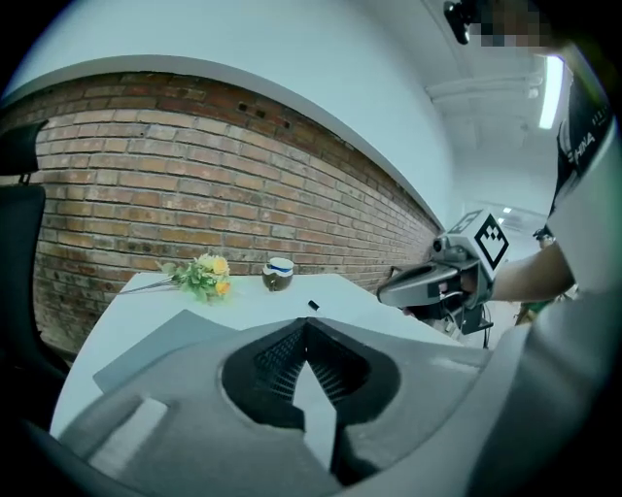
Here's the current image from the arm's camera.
I'd like the distance from the camera to the spot at <301, 297>. I need it in cm. -> about 43.8 cm
I'd like the distance from the camera to the spot at <190, 224>. I need it in cm. -> about 44.5 cm
I'd like the distance from the camera to the spot at <212, 279>. I need it in cm. -> about 29.8 cm
I'd like the distance from the camera to the spot at <413, 312>. I need it in cm. -> about 18.3 cm
I'd like the distance from the camera to the spot at <417, 219>. I need it in cm. -> about 143.0 cm
I'd like the distance from the camera to the spot at <231, 132>. I need it in cm. -> about 43.2 cm
distance camera the spot at <313, 221>
I need it in cm. -> about 71.7 cm
Judging from the image, how far is the spot at <190, 224> from the spot at <417, 219>, in cm? -> about 196.0 cm
